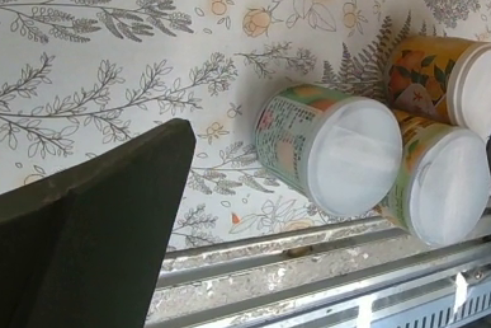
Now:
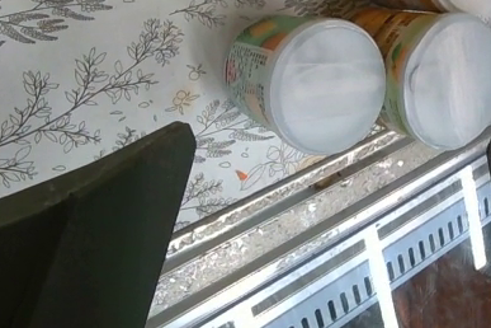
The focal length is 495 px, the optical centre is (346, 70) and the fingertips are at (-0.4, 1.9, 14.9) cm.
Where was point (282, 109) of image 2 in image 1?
[318, 162]
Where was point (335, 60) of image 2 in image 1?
[368, 135]
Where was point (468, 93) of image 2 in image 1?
[461, 201]
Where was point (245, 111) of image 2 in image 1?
[267, 158]
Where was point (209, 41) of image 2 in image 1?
[255, 88]
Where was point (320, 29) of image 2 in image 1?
[365, 106]
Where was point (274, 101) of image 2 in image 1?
[314, 153]
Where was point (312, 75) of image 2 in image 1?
[347, 142]
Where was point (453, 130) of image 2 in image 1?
[441, 229]
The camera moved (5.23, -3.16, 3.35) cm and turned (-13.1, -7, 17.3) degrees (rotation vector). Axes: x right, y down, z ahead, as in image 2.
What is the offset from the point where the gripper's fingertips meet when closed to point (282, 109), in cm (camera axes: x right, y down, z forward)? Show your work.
Same point in image 1: (318, 162)
Lens distortion: small
Corrected for the turn = (318, 162) rotated by (13.1, 7, -17.3) degrees = (389, 44)
Disparity in x = 389 - 282 = 107 px
Pixels from centre = 389 - 346 = 43 px
Depth = (focal length · move right - pixels from centre · move ahead) / disparity = (495 · 5.23 - 43 · 3.35) / 107 = (2588.85 - 144.05) / 107 = 2444.8 / 107 = 22.8 cm
Right of the camera = (x - centre x) · depth / focal length = (282 - 346) · 22.8 / 495 = -2.9 cm
Down from the camera = (y - centre y) · depth / focal length = (109 - 70) · 22.8 / 495 = 1.8 cm
From the fingertips = (right, down, depth) - fingertips = (-2.9, 1.8, 22.8) - (-0.4, 1.9, 14.9) = (-2.5, -0.1, 7.9) cm
Would closing now pinch that exact spot? no
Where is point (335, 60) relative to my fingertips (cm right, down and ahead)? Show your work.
Same point in image 1: (368, 135)
Lens distortion: small
Corrected for the turn = (368, 135) rotated by (13.1, 7, -17.3) degrees = (430, 4)
Disparity in x = 430 - 335 = 95 px
Pixels from centre = 430 - 346 = 84 px
Depth = (focal length · move right - pixels from centre · move ahead) / disparity = (495 · 5.23 - 84 · 3.35) / 95 = (2588.85 - 281.4) / 95 = 2307.45 / 95 = 24.3 cm
Right of the camera = (x - centre x) · depth / focal length = (335 - 346) · 24.3 / 495 = -0.5 cm
Down from the camera = (y - centre y) · depth / focal length = (60 - 70) · 24.3 / 495 = -0.5 cm
From the fingertips = (right, down, depth) - fingertips = (-0.5, -0.5, 24.3) - (-0.4, 1.9, 14.9) = (-0.1, -2.4, 9.4) cm
Would closing now pinch that exact spot? no
